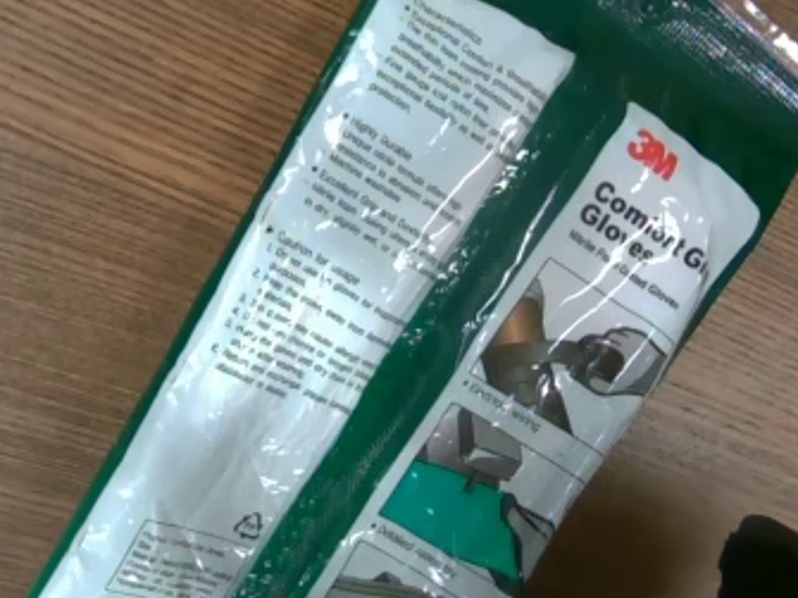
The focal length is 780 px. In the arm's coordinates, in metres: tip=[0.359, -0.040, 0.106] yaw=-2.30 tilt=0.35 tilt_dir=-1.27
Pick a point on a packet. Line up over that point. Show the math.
Packet: pixel (463, 339)
Going straight down, the gripper lands at: (242, 362)
Error right in the image ~ 0.060 m
Error up in the image ~ 0.003 m
Image right, in the arm's axes = (cos(yaw), sin(yaw)) = (cos(-2.30), sin(-2.30)) = (-0.666, -0.746)
Image up, in the arm's axes = (-sin(yaw), cos(yaw)) = (0.746, -0.666)
Move = error right * image right + error up * image up = 0.060 * (-0.666, -0.746) + 0.003 * (0.746, -0.666) = (-0.038, -0.047) m
Target = tip + move = (0.359, -0.040) + (-0.038, -0.047) = (0.321, -0.087) m
Distance to move = sqrt((-0.038)**2 + (-0.047)**2) = 0.060 m
Lined up to begin with (within 0.02 m)? 0.060 >= 0.02, so no
